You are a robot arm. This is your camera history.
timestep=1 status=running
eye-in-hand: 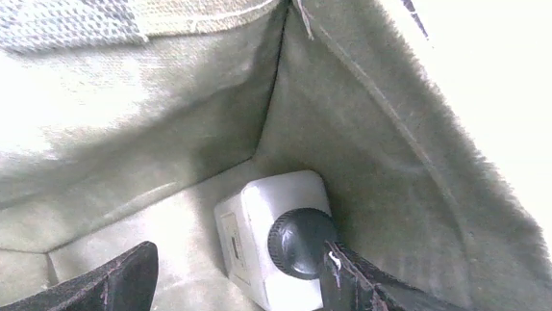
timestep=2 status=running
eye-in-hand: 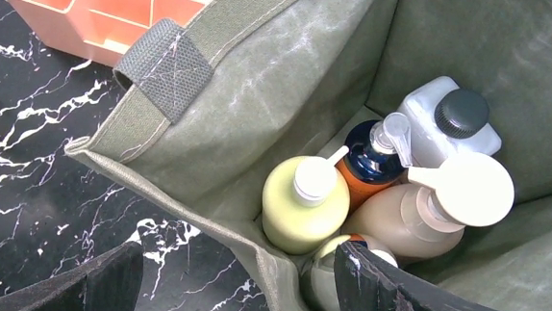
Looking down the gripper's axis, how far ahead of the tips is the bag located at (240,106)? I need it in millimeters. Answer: 120
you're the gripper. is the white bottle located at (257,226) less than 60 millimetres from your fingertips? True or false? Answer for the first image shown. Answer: true
